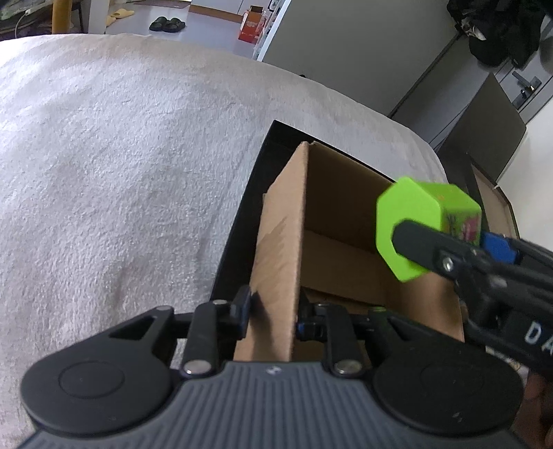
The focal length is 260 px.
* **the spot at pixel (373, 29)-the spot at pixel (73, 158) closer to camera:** The spot at pixel (73, 158).
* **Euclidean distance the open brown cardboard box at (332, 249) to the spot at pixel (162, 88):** 12.5 inches.
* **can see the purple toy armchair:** Nope.
